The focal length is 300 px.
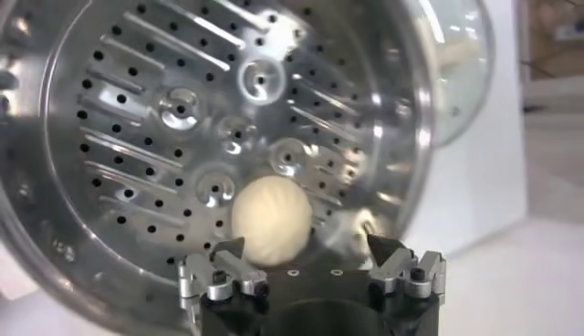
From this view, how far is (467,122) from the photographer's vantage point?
517mm

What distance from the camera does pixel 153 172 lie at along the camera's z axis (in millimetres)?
247

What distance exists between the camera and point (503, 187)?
1.905 feet

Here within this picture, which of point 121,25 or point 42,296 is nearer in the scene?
point 121,25

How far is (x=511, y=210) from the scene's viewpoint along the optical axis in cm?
60.0

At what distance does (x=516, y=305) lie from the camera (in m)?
0.431

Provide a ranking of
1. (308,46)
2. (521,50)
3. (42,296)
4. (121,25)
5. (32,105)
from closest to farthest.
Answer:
(32,105) < (121,25) < (308,46) < (42,296) < (521,50)

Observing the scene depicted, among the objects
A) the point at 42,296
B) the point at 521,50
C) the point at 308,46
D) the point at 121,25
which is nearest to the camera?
the point at 121,25

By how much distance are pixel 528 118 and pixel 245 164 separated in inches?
56.90

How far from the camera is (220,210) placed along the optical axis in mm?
270

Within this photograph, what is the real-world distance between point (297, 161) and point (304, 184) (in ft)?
0.080

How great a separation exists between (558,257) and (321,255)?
47.6 centimetres

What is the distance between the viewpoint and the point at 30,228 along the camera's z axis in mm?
174

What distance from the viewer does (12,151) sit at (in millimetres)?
178

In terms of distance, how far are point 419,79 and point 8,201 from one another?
0.279 m

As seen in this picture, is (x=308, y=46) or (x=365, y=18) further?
(x=308, y=46)

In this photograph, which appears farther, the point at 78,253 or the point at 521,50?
the point at 521,50

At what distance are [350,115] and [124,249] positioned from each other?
237mm

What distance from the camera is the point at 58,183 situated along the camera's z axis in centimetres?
22.1

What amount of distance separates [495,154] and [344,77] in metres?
0.430

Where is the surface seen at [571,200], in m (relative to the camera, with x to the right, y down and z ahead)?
(0.600, 0.058, 0.643)

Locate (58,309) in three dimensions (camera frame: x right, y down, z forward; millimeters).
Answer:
(-295, 171, 373)

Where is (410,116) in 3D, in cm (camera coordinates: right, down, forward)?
(9.9, -4.9, 25.6)
